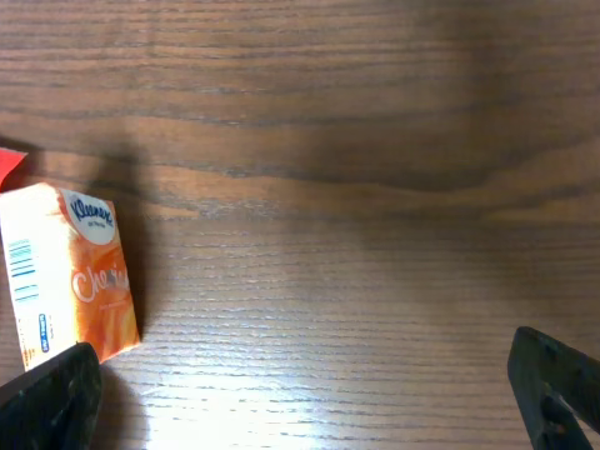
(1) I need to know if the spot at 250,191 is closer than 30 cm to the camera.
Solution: Yes
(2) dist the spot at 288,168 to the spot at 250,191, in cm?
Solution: Around 2.2 cm.
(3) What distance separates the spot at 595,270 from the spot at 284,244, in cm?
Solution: Around 14.6 cm.
